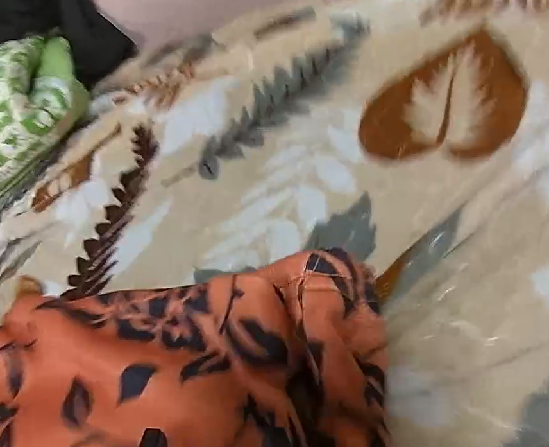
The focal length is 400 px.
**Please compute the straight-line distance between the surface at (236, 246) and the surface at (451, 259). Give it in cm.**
12.6 centimeters

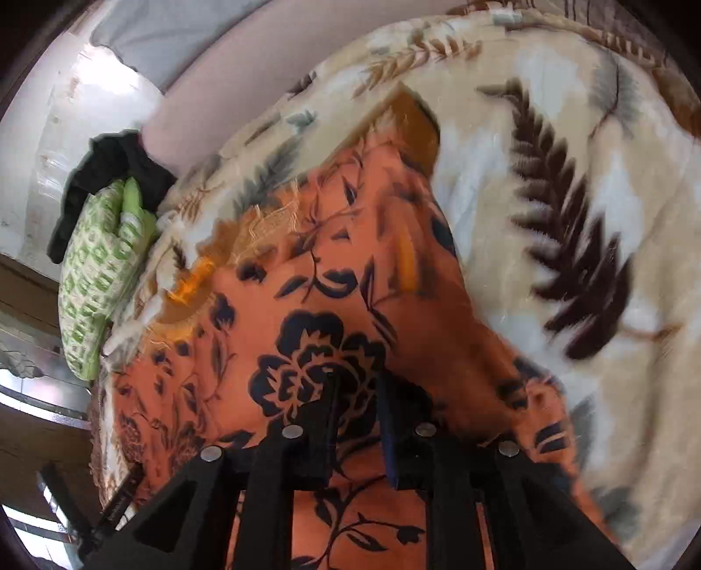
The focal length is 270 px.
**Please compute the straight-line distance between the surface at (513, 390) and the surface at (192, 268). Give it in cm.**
29.6 centimeters

